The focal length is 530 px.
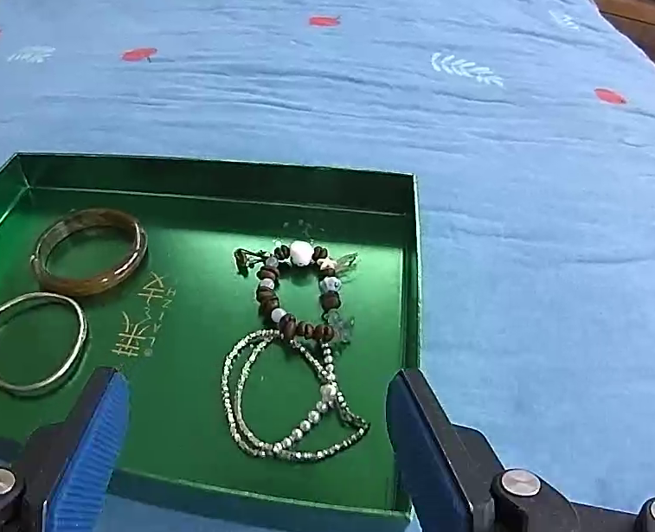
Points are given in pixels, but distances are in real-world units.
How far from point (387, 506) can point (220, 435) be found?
0.08 meters

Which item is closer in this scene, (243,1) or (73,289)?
(73,289)

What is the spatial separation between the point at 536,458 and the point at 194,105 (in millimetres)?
416

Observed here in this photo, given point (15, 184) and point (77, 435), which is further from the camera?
point (15, 184)

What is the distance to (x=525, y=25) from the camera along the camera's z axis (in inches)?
28.73

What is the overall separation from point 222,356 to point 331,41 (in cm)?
47.7

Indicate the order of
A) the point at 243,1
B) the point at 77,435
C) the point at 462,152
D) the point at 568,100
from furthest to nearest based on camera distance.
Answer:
1. the point at 243,1
2. the point at 568,100
3. the point at 462,152
4. the point at 77,435

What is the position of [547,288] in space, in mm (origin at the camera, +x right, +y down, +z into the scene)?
(139, 15, 316)

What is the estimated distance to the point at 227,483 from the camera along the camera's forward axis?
0.22 metres

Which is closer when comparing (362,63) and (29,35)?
(362,63)

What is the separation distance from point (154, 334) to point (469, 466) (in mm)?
226

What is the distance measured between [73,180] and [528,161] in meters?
0.37

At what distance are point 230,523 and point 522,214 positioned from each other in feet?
0.94

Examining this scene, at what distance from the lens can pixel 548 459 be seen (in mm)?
232

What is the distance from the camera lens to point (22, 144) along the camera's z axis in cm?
42.8

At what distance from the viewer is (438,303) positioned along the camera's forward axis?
30.6 centimetres

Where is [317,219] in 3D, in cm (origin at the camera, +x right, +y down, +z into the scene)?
(-0.6, -3.1, 35.1)

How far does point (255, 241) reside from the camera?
0.34 metres

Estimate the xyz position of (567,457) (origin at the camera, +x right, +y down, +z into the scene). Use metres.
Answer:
(0.120, 0.094, 0.233)

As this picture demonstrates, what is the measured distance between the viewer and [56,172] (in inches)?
14.19

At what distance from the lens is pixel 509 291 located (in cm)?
31.5

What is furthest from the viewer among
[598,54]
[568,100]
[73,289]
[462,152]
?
[598,54]

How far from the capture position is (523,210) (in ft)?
1.23
